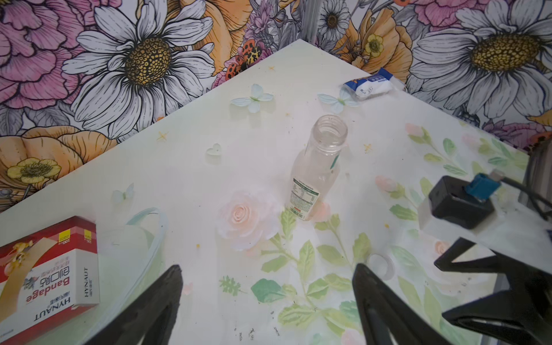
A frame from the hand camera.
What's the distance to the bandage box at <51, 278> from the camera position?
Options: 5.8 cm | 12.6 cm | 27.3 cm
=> 27.3 cm
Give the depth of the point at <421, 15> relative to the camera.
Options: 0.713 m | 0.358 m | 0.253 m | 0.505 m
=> 0.505 m
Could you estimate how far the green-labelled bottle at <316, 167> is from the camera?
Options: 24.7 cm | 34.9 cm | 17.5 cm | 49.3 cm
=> 24.7 cm
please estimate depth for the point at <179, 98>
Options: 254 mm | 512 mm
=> 512 mm
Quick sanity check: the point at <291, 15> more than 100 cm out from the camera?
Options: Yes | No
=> No
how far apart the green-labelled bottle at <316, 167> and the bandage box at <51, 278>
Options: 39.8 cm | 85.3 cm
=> 39.8 cm
